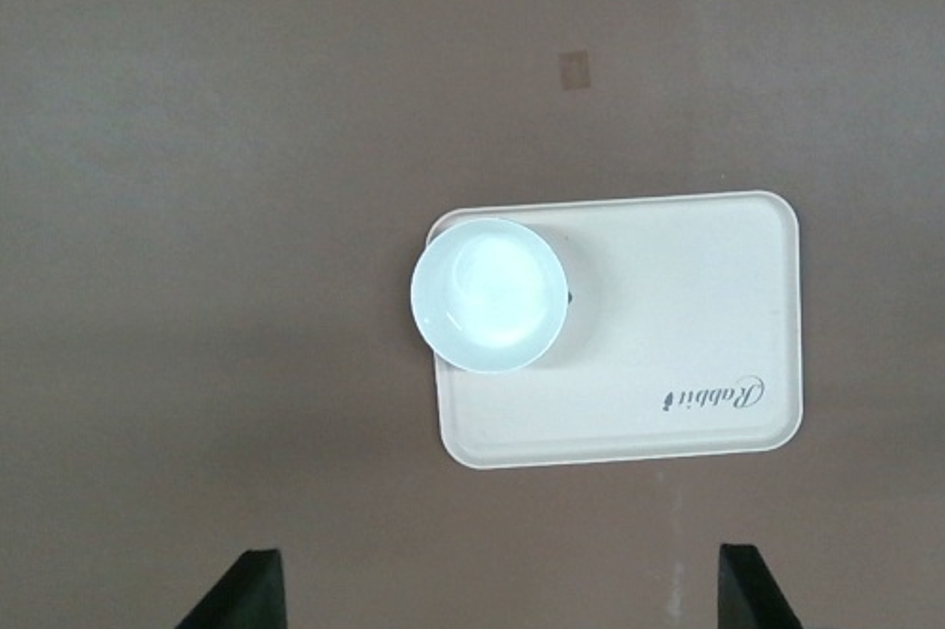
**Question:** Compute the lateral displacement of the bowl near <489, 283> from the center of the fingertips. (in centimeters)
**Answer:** 4.0 centimeters to the left.

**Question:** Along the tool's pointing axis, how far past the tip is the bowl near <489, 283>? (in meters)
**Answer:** 0.430 meters.

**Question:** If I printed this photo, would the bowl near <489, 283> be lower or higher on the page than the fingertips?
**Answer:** Higher.

